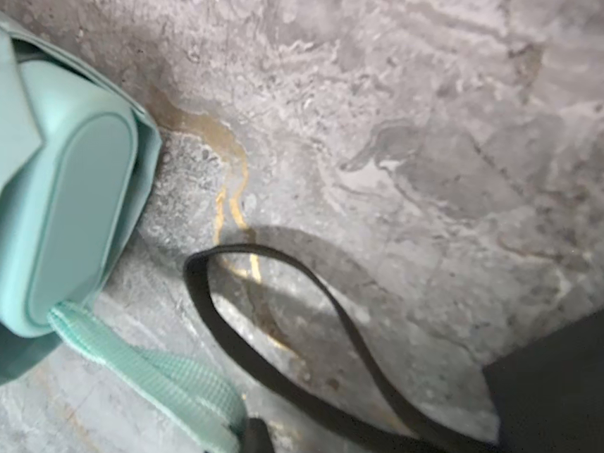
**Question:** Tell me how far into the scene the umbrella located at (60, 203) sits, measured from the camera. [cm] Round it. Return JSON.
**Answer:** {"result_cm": 9}

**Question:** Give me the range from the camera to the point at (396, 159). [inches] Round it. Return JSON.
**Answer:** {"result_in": 4}

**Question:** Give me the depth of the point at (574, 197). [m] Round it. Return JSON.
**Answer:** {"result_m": 0.09}

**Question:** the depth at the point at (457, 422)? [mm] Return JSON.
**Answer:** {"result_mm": 103}

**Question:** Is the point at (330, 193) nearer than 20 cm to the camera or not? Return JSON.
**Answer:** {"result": true}

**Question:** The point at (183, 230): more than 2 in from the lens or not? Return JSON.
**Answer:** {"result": true}

